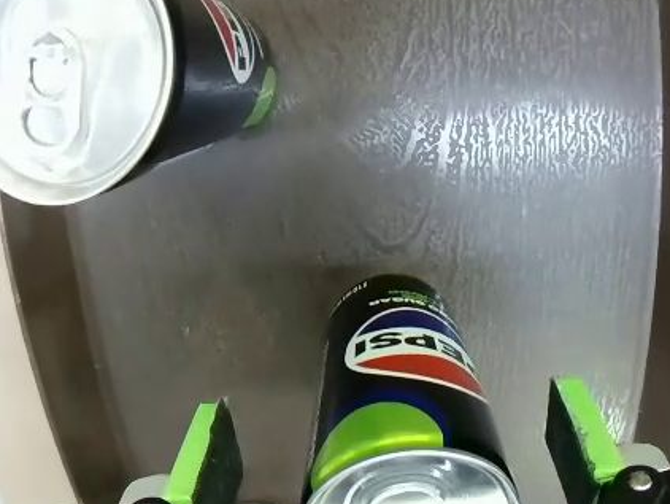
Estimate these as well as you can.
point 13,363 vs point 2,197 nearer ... Point 2,197.
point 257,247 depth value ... 23 cm.
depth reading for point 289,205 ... 22 cm.
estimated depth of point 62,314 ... 23 cm.
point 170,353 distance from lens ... 24 cm.
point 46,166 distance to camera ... 10 cm.
